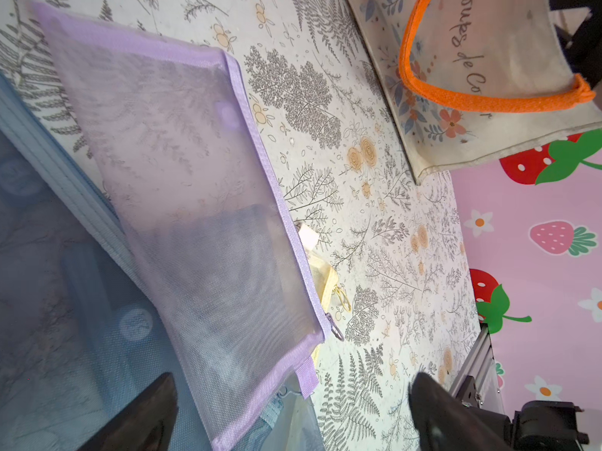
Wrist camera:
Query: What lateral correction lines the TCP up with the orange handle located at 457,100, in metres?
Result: 0.178 m to the right
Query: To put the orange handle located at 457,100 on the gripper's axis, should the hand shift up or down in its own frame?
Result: up
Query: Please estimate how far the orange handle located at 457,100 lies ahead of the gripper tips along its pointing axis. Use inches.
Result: 10.1 in
